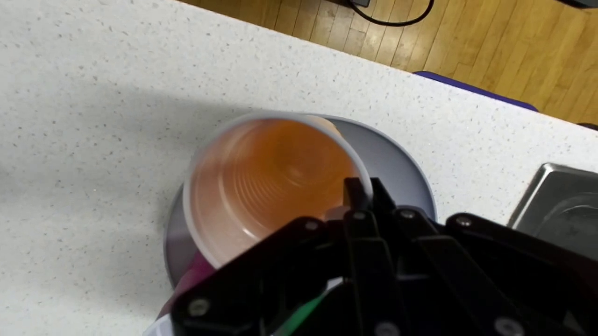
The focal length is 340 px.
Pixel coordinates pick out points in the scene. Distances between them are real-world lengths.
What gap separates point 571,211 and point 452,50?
935mm

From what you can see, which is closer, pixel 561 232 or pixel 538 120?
pixel 538 120

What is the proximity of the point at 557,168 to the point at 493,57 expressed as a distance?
1003 mm

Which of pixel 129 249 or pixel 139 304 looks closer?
pixel 129 249

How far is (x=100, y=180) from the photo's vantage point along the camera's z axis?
299mm

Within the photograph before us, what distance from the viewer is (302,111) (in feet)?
0.990

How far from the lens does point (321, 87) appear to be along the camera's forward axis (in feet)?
0.974

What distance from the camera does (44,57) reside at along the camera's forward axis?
26.2 centimetres

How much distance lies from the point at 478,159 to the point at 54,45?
0.383m

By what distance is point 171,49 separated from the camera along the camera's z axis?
27.2cm

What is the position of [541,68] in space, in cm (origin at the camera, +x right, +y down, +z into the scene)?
(85.9, -34.2, 122.4)

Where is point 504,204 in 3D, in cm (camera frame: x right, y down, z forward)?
(21.5, 4.3, 36.3)

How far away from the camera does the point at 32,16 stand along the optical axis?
0.826 feet

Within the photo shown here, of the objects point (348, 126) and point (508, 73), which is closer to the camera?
point (348, 126)

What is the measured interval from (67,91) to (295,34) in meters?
0.910

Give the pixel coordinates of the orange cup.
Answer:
(280,173)

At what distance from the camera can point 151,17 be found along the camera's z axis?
26.3 cm

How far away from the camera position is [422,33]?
1139 mm
